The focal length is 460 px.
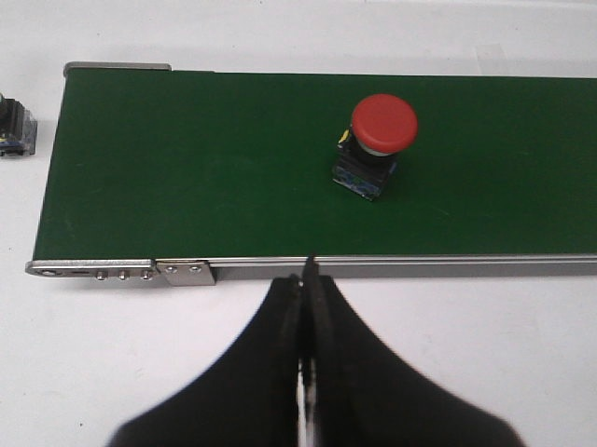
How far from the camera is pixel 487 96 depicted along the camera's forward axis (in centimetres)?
36.2

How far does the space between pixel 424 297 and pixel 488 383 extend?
0.08m

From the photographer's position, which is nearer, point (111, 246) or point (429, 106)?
point (111, 246)

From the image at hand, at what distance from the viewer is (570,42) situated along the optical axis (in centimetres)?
48.0

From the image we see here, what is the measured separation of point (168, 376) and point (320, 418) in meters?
0.29

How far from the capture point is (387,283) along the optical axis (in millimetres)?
371

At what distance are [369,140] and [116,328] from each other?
23.6 centimetres

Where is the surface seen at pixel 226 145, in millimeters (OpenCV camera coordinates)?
(-53, -41, 331)

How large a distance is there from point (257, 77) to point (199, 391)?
315 millimetres

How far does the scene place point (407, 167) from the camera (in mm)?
333

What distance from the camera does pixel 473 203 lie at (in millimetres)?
325

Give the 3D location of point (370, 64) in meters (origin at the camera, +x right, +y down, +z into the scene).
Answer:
(0.070, -0.136, 0.451)

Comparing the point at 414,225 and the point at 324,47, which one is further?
the point at 324,47

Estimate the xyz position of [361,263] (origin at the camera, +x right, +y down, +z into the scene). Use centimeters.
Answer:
(4.2, 4.1, 31.0)

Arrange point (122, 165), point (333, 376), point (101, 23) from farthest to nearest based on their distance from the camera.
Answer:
1. point (101, 23)
2. point (122, 165)
3. point (333, 376)

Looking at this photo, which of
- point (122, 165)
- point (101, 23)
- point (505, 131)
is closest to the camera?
point (122, 165)

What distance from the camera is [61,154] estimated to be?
320 mm

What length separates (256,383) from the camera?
0.07 m

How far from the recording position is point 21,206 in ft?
1.22

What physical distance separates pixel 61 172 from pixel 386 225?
22.5 centimetres

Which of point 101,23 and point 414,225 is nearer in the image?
point 414,225

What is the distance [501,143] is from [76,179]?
307mm

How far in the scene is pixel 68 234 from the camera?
0.978 ft
